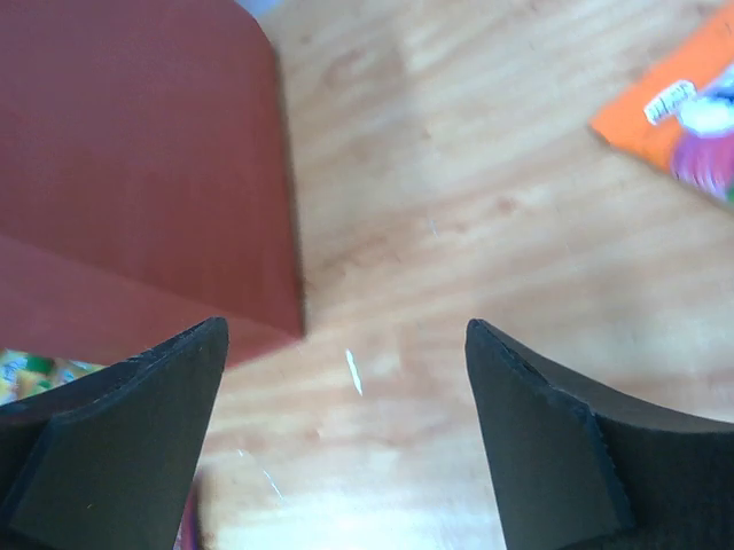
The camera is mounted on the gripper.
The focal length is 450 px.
Query: Work out how far the gripper fingertips are from the orange packet. [centimetres] Answer in a sentence.
Result: Distance is 19.2 cm.
